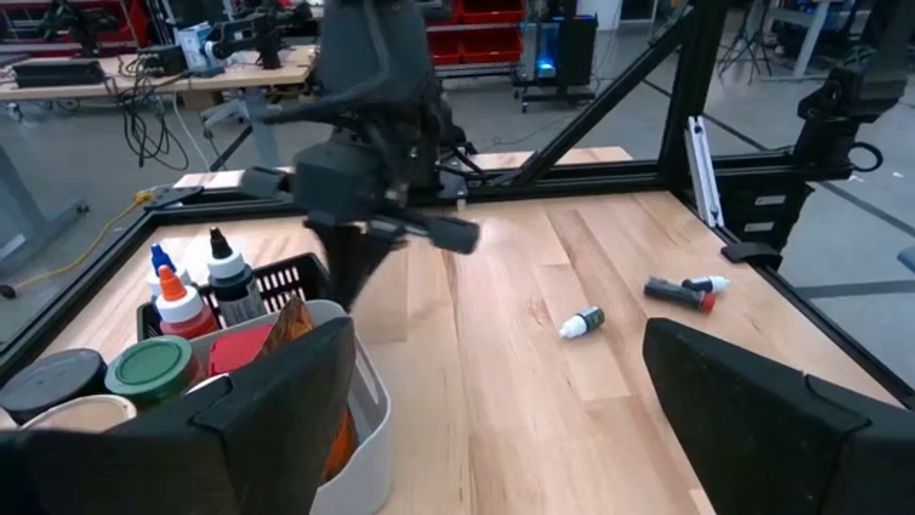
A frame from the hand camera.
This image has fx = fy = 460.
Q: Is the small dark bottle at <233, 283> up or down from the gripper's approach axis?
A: Down
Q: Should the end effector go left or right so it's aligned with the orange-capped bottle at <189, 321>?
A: Left
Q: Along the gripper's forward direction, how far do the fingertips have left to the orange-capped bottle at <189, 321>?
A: About 7.8 in
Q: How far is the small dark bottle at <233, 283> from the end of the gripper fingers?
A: About 13.1 in
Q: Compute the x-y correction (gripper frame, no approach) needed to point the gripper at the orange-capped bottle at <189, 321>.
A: 8.1 in to the left / 3.8 in down
